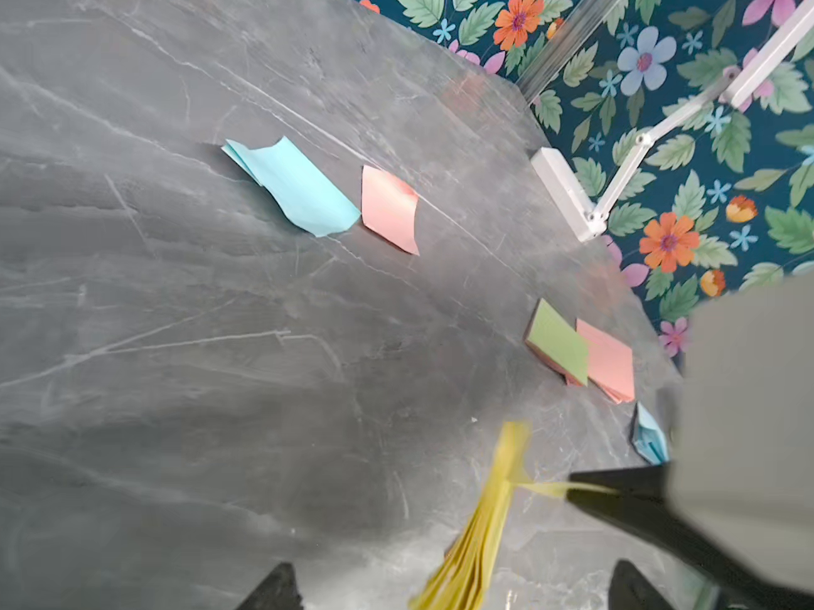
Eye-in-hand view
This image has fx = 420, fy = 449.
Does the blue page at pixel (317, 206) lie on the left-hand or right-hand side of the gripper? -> left
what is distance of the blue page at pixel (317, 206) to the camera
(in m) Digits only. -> 0.305
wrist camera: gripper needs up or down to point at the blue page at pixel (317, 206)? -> up
